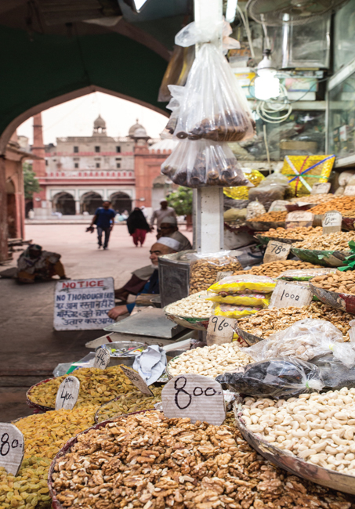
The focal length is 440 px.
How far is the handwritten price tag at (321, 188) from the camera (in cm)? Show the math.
Edges: (311, 188), (330, 187)
True span ~ 16.9 cm
Span in pixels = sqrt((330 - 311)**2 + (188 - 187)**2) = 19 px
Depth = focal length * true span / span in pixels = 440 * 16.9 / 19 = 391.4 cm
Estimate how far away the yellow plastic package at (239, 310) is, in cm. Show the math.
Edges: (213, 309), (255, 313)
True span ~ 19.2 cm
Span in pixels = sqrt((255 - 213)**2 + (313 - 309)**2) = 42 px
Depth = focal length * true span / span in pixels = 440 * 19.2 / 42 = 201.1 cm
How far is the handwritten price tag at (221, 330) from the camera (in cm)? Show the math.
Edges: (206, 331), (233, 330)
True span ~ 11.5 cm
Span in pixels = sqrt((233 - 206)**2 + (331 - 330)**2) = 27 px
Depth = focal length * true span / span in pixels = 440 * 11.5 / 27 = 187.4 cm
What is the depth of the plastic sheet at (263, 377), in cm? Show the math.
Edges: (216, 380), (318, 368)
True span ~ 26.7 cm
Span in pixels = sqrt((318 - 216)**2 + (380 - 368)**2) = 103 px
Depth = focal length * true span / span in pixels = 440 * 26.7 / 103 = 114.1 cm
